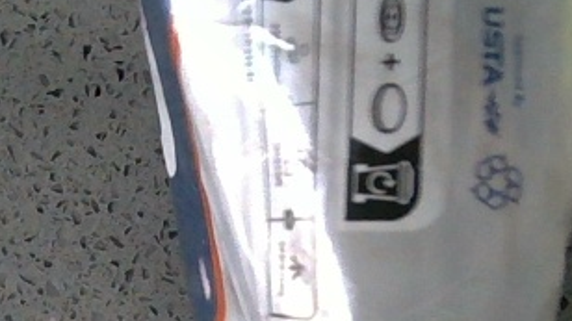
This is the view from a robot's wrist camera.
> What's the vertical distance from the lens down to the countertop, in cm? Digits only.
14.3
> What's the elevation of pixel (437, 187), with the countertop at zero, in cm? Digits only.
8.1
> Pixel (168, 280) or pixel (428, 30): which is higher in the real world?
pixel (428, 30)
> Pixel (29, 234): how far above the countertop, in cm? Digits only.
0.0
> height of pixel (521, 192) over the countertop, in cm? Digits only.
7.9
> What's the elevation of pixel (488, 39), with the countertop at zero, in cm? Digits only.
8.1
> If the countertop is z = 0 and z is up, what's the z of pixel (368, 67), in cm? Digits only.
8.1
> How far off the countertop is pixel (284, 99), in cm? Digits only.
7.9
